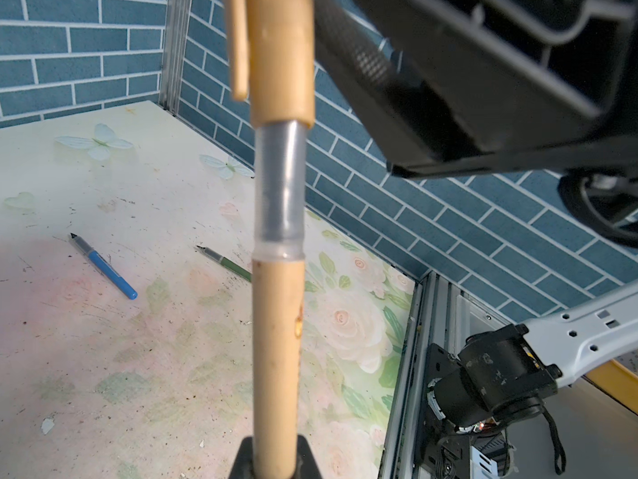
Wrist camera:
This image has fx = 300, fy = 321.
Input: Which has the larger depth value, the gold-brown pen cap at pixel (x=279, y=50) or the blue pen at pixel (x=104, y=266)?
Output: The blue pen.
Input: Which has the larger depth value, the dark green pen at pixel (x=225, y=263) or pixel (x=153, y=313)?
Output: The dark green pen at pixel (x=225, y=263).
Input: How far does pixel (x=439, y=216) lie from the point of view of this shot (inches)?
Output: Around 26.1 in.
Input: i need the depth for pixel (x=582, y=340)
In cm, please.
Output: Around 33.6 cm.
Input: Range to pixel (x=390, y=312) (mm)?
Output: Around 548 mm.
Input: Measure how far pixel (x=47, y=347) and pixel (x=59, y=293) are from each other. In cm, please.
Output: Around 6.4 cm.
